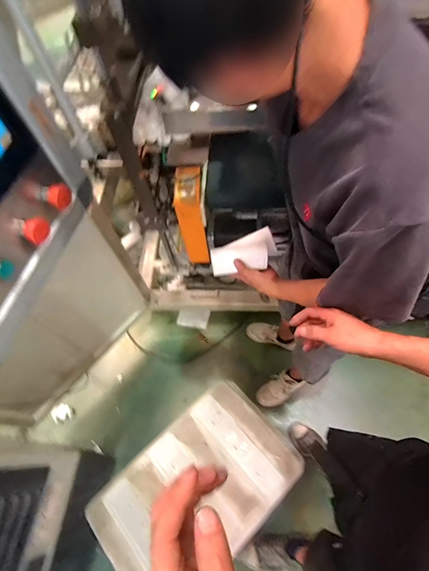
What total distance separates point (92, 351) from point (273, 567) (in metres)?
1.088

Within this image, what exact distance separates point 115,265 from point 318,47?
960 mm

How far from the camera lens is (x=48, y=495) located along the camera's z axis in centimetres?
83.9

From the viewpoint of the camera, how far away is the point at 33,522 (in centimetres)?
76.0

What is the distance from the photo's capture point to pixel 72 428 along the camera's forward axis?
143.4 cm

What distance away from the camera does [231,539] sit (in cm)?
88.1

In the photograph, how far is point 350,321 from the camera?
511 millimetres

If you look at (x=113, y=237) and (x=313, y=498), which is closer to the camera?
(x=113, y=237)

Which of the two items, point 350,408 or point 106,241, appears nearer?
point 106,241

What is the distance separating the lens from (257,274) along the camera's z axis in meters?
0.726

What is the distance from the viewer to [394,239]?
1.254 ft

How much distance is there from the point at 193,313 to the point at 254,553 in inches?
40.94

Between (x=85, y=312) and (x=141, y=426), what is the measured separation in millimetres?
640

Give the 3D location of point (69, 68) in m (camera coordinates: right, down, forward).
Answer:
(-0.440, -0.660, 0.937)

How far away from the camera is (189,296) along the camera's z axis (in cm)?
154.4

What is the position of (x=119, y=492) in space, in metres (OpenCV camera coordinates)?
(-0.302, 0.661, 0.983)

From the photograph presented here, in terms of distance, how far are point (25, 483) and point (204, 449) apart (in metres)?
0.509

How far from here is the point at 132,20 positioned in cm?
33.0

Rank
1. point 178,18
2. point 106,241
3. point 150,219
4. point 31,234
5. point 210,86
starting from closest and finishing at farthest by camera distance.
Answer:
point 178,18 < point 210,86 < point 31,234 < point 106,241 < point 150,219

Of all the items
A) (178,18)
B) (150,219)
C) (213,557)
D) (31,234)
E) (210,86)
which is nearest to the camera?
(213,557)

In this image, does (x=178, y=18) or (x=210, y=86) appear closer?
(x=178, y=18)

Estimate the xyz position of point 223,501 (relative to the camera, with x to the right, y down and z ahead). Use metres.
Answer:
(0.026, 0.654, 0.934)

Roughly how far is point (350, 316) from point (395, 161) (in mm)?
264
